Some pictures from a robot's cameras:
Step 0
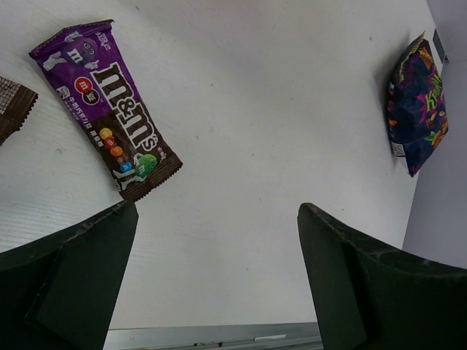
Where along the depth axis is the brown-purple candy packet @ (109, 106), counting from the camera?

Approx. 22.1 cm

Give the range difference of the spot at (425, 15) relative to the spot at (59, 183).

Approx. 45.4 cm

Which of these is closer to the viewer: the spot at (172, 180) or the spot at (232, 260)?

The spot at (172, 180)

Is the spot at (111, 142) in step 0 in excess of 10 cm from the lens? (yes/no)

Yes

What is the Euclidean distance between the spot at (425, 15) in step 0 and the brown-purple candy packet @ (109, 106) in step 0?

Approx. 75.1 cm

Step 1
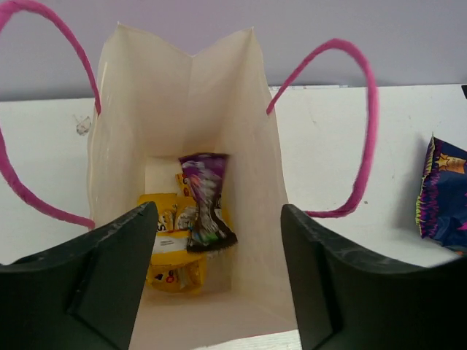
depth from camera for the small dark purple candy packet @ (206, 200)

Approx. 36.1 cm

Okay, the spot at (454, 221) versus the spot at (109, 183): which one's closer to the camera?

The spot at (109, 183)

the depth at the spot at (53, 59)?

Approx. 38.0 cm

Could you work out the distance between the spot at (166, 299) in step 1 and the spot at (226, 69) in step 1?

Approx. 27.1 cm

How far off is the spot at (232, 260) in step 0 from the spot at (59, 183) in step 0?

Approx. 20.6 cm

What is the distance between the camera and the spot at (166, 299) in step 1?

Approx. 34.6 cm

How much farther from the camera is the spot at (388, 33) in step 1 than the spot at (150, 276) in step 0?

13.4 cm

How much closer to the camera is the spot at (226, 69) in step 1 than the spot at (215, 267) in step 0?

10.3 cm

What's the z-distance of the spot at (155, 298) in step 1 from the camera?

Approx. 35.0 cm

